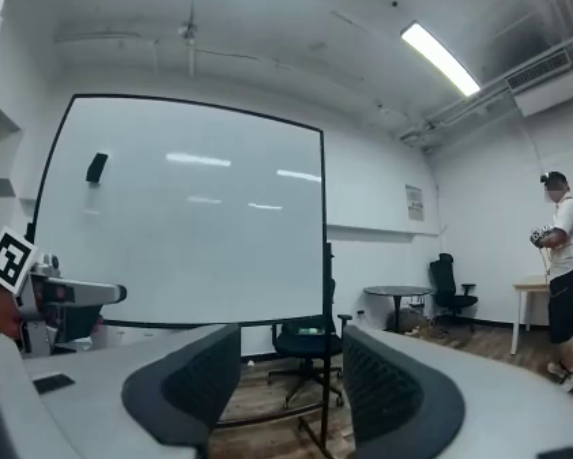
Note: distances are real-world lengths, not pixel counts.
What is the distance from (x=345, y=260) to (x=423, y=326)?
5.264 ft

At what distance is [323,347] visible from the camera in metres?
1.393

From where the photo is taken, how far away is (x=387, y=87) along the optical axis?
2.333 metres

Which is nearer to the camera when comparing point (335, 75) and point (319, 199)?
point (319, 199)

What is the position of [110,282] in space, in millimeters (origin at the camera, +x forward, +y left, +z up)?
(585, 617, -188)

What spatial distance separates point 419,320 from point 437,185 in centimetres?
245.0

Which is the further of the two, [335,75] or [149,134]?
[335,75]

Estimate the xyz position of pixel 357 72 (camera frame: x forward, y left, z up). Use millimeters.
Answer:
(2162, -899, 2007)

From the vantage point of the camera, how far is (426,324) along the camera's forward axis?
246.2 cm

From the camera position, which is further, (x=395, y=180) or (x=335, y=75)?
(x=395, y=180)

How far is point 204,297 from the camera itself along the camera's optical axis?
69.7cm

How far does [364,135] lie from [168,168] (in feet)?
9.376

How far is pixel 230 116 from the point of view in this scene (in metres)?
0.826

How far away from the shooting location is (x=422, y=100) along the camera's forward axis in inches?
95.38

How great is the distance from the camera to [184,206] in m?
0.715

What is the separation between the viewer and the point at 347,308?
7.832ft

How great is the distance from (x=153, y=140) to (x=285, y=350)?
1485 mm
